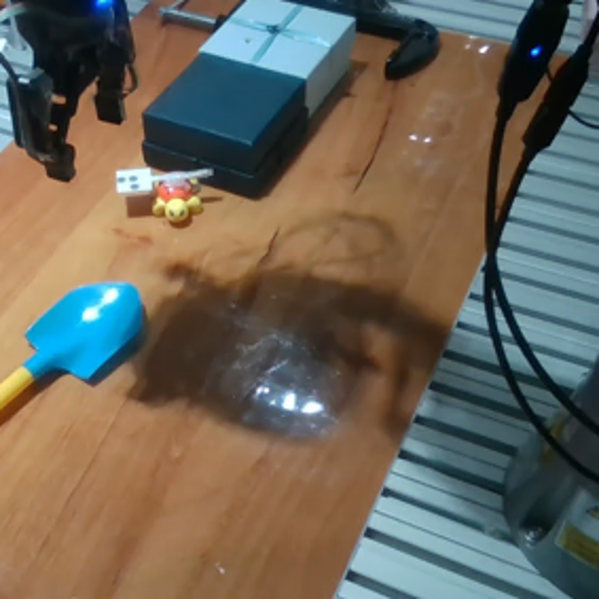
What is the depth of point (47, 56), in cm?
73.6
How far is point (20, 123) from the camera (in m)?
0.751
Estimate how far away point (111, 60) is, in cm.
79.9
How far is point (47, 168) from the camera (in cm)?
79.7
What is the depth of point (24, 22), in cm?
72.4
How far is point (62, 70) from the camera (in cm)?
75.1
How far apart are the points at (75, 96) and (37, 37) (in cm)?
5.7
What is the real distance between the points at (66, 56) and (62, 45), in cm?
2.2
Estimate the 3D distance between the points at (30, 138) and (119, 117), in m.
0.121
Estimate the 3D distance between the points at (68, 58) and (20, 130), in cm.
6.7
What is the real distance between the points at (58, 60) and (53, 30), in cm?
2.7
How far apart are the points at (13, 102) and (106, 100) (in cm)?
13.0
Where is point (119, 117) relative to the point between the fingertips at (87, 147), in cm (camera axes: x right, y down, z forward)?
2.6, -3.0, 1.8
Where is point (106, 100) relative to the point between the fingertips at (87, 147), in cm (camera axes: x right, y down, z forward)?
1.5, -4.3, 1.1
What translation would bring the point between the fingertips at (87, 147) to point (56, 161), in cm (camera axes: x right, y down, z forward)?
-1.9, 2.3, -5.1
